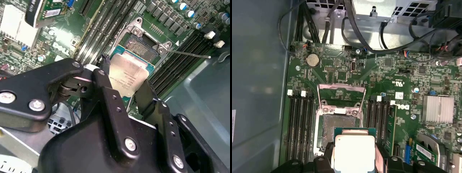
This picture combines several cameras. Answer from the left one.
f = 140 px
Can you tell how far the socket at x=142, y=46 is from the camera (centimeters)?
20.9 cm
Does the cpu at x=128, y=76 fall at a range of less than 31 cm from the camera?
Yes
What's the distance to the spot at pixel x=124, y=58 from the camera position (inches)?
5.6 in
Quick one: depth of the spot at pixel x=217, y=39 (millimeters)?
188 mm
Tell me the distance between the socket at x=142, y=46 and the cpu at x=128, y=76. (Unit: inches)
3.1 in
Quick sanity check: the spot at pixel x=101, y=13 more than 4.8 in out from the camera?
Yes
